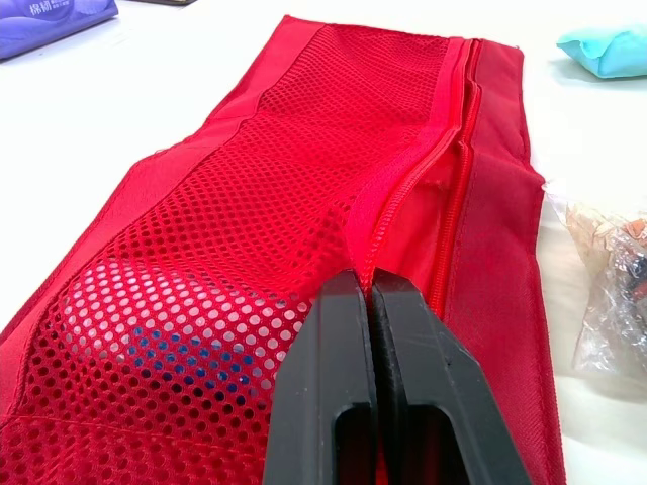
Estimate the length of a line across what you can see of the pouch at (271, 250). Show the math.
True size ≈ 18.4 cm
Edges: (69, 250), (535, 250)
Apparent size = 535 − 69 = 466 px
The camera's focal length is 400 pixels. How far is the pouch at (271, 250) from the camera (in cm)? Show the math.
Distance = focal length × true size ÷ apparent size = 400 × 18.4 ÷ 466 = 15.8 cm
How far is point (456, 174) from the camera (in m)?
0.17
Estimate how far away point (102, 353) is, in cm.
10.4
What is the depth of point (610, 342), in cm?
12.4
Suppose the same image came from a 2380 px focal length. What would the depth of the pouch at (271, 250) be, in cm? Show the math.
Distance = focal length × true size ÷ apparent size = 2380 × 18.4 ÷ 466 = 94.0 cm
